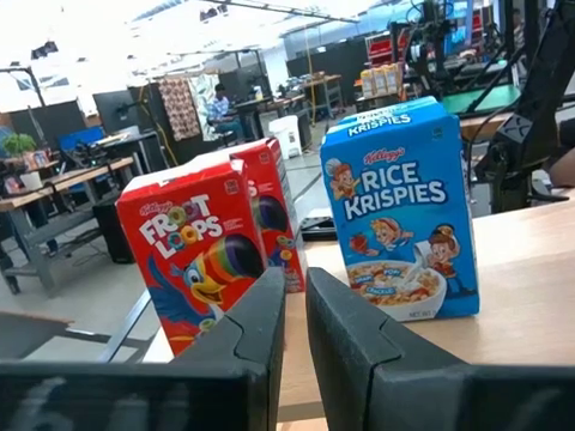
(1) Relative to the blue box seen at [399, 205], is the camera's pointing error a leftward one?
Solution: yes
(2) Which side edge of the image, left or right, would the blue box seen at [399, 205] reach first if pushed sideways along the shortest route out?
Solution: right
